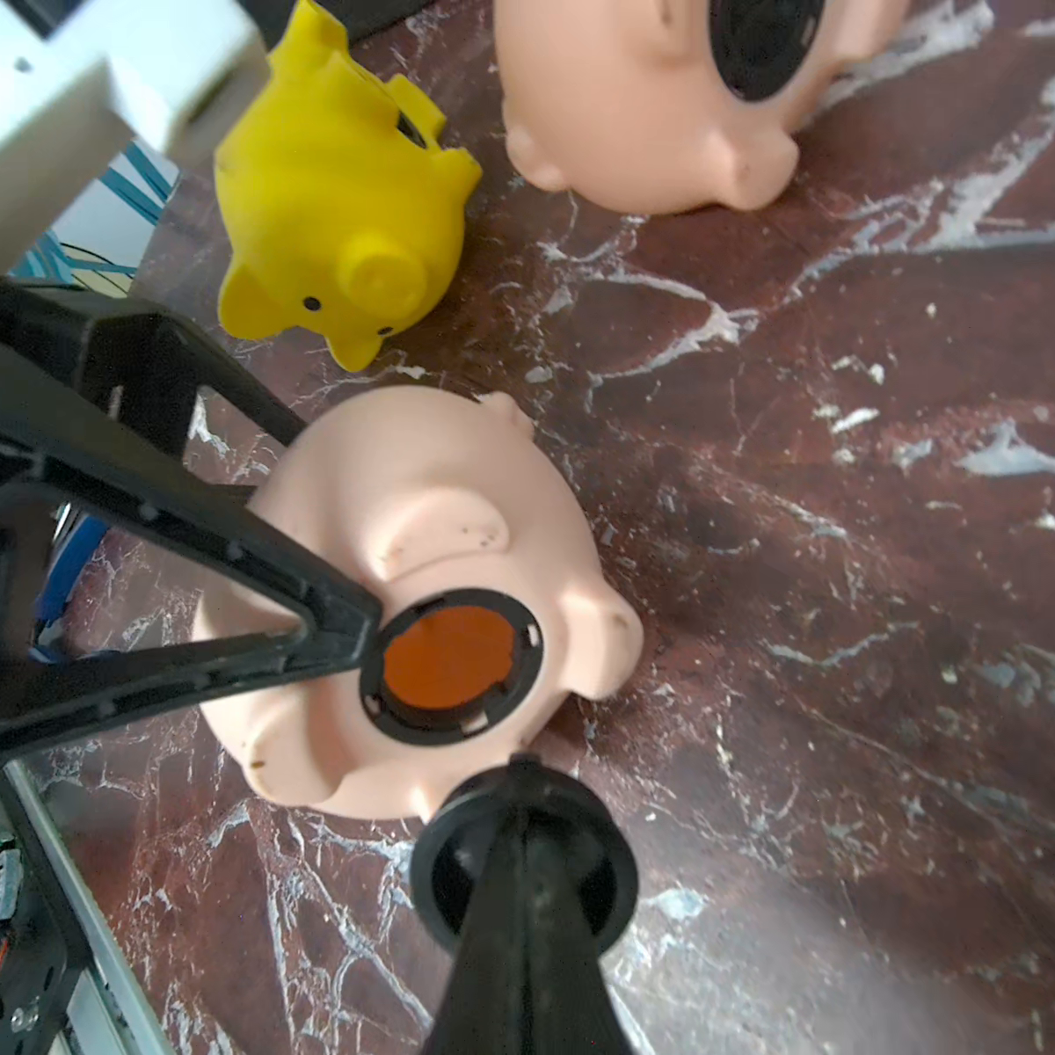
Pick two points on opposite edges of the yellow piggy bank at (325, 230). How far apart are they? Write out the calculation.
Physical size ≈ 13.1 cm
Endpoints: (269, 335), (407, 80)
Size in pixels = √((407 − 269)² + (335 − 80)²) = 290 px
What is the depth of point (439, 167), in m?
0.247
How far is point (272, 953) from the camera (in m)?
0.243
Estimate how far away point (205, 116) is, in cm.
12.6
